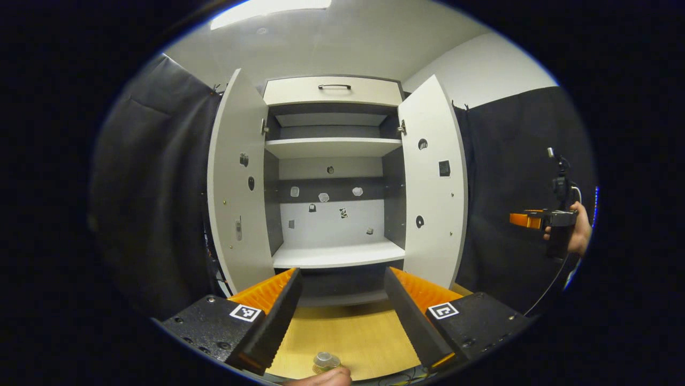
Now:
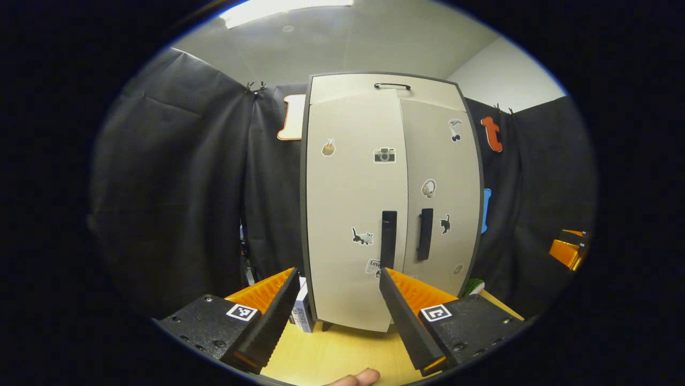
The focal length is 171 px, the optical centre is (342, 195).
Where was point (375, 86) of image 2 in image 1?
[319, 87]
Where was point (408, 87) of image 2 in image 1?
[348, 86]
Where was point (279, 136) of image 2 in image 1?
hidden
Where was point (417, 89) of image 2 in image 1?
[357, 88]
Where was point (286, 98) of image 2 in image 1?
hidden
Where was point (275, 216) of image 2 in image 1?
hidden
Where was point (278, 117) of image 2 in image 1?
hidden
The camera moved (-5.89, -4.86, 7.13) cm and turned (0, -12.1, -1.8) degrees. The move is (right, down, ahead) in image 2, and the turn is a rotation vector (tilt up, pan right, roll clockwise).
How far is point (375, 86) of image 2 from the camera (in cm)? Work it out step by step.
Match in image 1: (319, 87)
Lens distortion: too large to triangulate
Depth by eye ≈ 40.4 cm
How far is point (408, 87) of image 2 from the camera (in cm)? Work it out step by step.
Match in image 1: (348, 86)
Lens distortion: too large to triangulate
Depth by eye ≈ 39.0 cm
